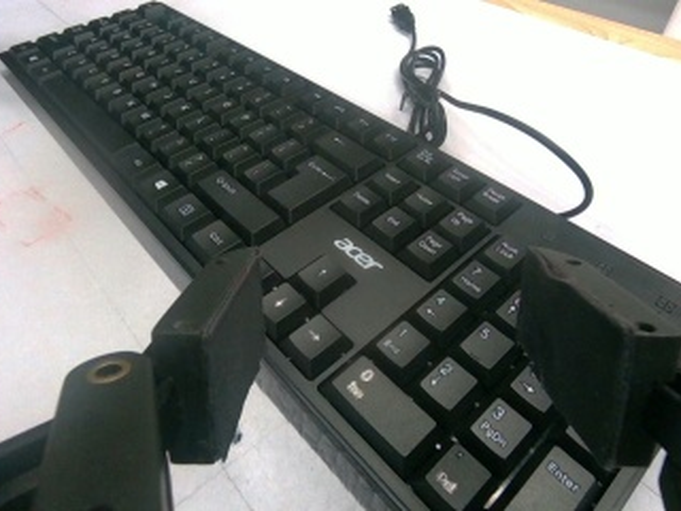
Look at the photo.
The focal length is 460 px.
Before I go further, how long is the key near 375,405 (cm)?
3.4 centimeters
What's the grasp width for the key near 375,405 (cm)?
1.7 centimeters
I'd like to know which is nearer the camera: the logo or the keyboard.
the logo
what is distance between the keyboard near 245,160 and the logo near 362,258
[cm]
8.0 centimeters
